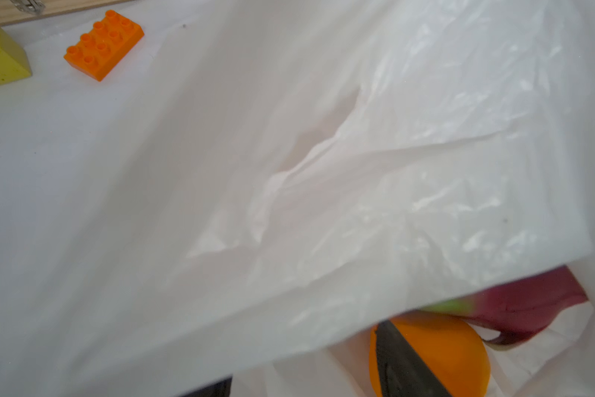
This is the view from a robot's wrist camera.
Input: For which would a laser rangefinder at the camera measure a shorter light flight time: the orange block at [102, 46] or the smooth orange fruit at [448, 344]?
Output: the smooth orange fruit
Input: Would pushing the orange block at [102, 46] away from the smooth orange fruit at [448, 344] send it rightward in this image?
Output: no
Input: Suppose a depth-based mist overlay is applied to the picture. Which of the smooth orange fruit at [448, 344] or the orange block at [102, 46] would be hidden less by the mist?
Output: the smooth orange fruit
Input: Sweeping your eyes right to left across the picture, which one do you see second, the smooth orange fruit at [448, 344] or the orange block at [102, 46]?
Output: the orange block
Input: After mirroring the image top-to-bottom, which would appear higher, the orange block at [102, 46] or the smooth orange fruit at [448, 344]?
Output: the smooth orange fruit
